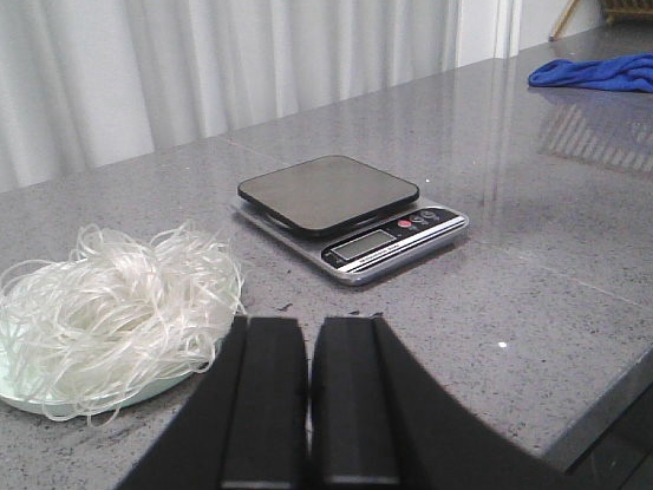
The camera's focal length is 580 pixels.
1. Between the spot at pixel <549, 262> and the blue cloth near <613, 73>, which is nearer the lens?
The spot at pixel <549, 262>.
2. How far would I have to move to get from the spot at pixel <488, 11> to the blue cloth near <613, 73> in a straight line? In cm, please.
31.9cm.
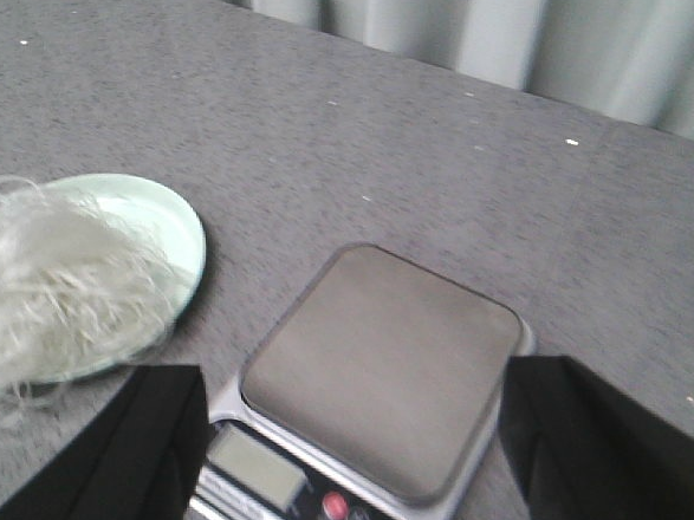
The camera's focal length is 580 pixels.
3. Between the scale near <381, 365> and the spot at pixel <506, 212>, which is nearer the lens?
The scale near <381, 365>.
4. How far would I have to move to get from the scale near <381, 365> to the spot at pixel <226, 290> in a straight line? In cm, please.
13.8cm.
